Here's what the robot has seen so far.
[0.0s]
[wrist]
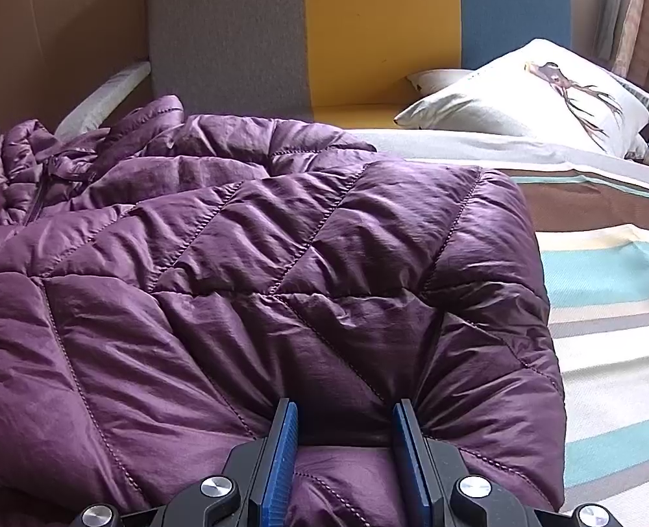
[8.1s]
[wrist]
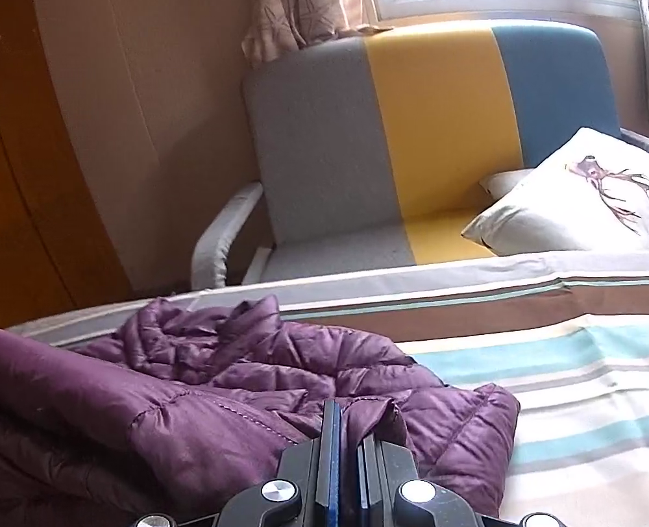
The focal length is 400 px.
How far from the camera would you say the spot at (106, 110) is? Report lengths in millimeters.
1443 mm
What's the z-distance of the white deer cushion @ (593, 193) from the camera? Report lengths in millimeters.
645 mm
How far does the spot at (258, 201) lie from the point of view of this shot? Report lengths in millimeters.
1126 mm
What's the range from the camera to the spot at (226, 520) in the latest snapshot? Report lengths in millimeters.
64 mm
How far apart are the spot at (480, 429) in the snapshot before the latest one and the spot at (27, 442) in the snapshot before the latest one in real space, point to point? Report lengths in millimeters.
133 mm
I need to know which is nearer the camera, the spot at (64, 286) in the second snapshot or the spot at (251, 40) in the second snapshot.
the spot at (251, 40) in the second snapshot
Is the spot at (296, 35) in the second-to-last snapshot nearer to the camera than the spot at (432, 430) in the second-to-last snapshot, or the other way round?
the spot at (432, 430) in the second-to-last snapshot
